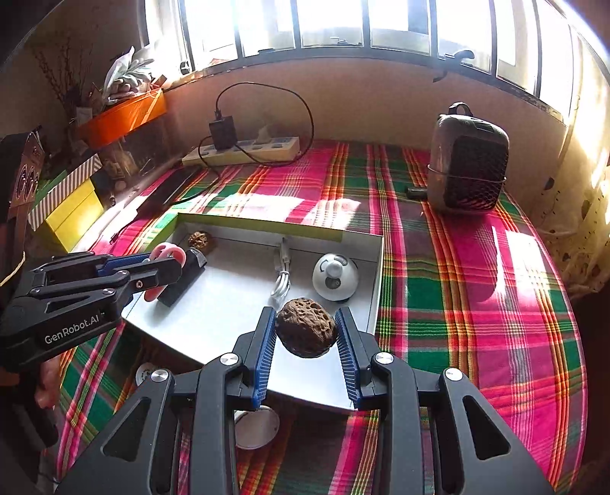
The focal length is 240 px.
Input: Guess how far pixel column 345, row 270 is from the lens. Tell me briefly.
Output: The depth of pixel column 345, row 270 is 20 centimeters.
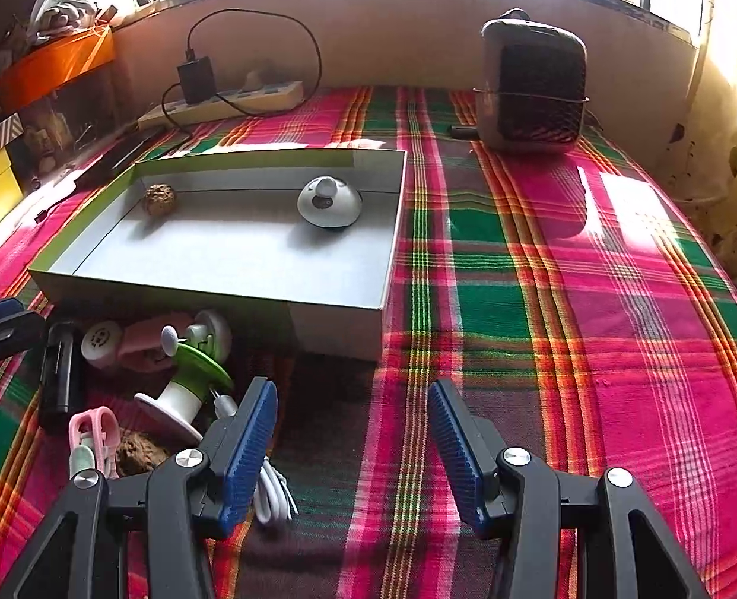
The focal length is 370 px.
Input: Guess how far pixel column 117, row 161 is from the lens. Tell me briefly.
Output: The depth of pixel column 117, row 161 is 34 centimeters.
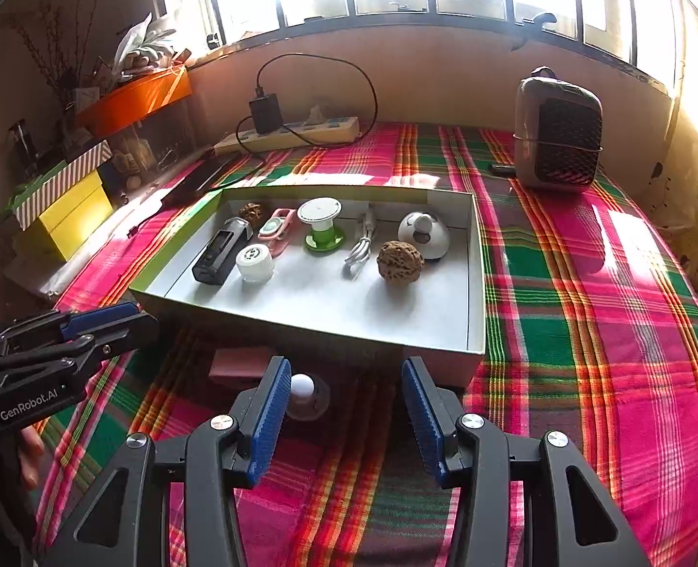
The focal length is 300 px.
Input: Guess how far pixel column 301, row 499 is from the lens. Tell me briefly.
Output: The depth of pixel column 301, row 499 is 11 centimeters.
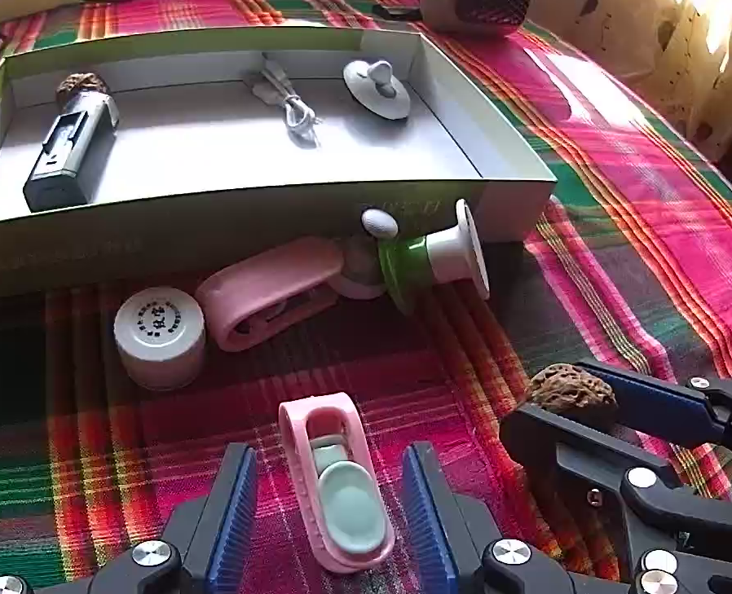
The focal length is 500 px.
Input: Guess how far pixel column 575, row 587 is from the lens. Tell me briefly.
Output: The depth of pixel column 575, row 587 is 7 centimeters.
